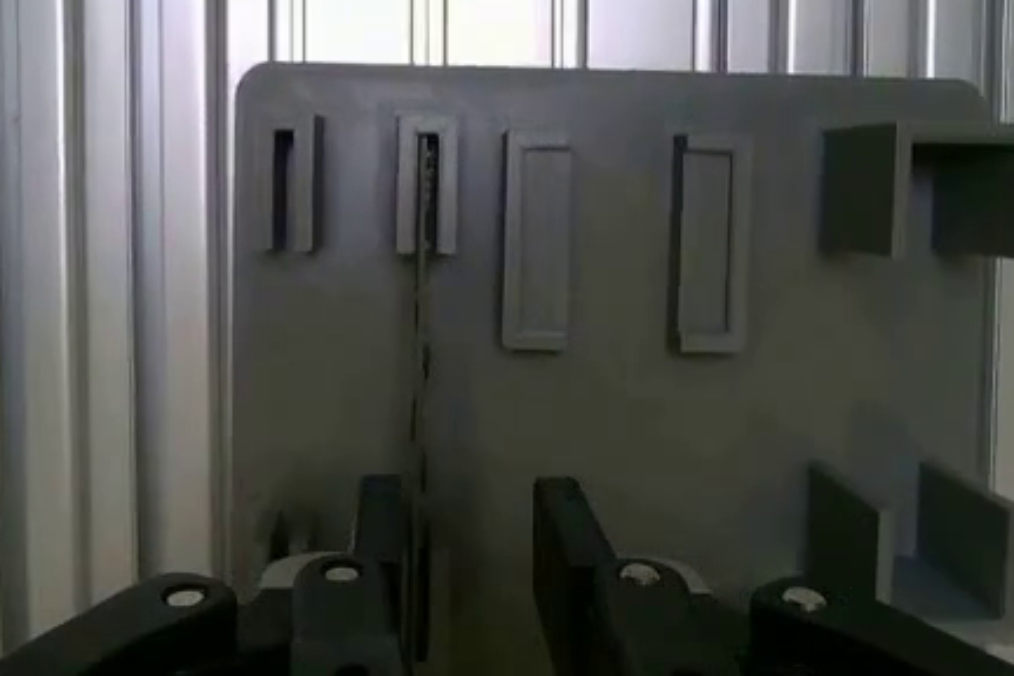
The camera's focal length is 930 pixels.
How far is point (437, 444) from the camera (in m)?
0.256
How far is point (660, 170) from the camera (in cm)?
25.3
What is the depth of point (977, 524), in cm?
23.3
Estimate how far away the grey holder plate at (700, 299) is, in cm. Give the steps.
Actual span: about 21.5 cm
Edge pixels: (232, 401), (986, 421)
Span in pixels = sqrt((986 - 232)^2 + (421 - 401)^2) = 754 px
Distance from the camera = focal length * actual span / span in pixels = 930 * 21.5 / 754 = 26.5 cm
